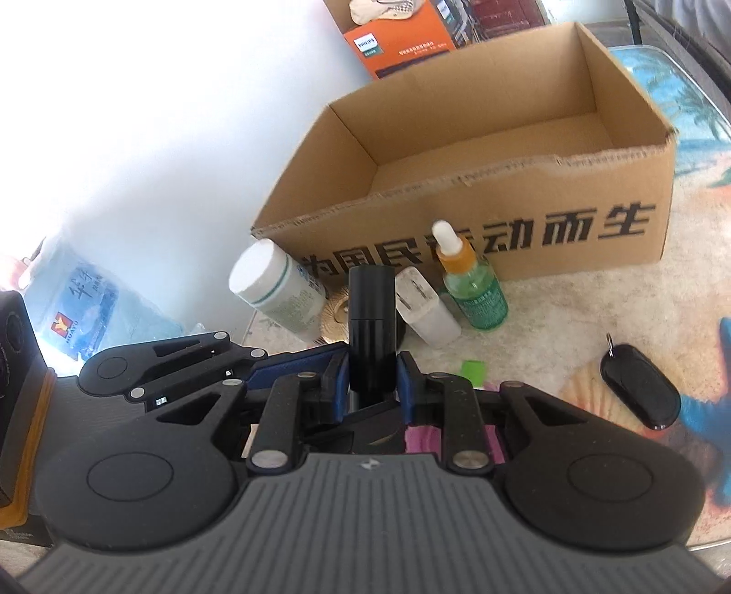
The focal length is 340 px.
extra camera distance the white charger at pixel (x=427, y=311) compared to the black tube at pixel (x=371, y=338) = 7.9 centimeters
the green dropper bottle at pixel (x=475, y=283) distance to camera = 20.2 centimeters
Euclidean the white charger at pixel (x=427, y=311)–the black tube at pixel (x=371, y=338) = 8.8 centimeters
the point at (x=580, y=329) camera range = 19.8 centimeters
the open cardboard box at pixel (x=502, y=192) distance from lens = 17.3 centimeters
